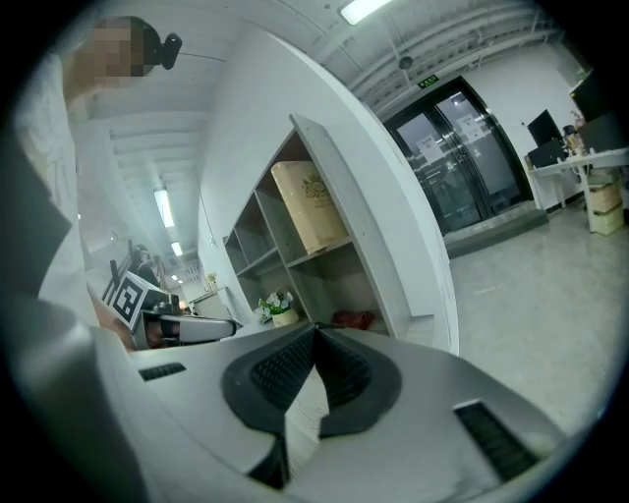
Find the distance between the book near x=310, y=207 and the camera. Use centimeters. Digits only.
32.5
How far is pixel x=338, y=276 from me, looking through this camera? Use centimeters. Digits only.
49.2
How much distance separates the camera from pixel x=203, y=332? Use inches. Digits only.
5.9
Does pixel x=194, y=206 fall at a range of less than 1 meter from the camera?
no
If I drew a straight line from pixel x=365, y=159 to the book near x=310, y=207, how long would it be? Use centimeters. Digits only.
19.9
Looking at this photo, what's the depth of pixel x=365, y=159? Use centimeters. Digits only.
34.1
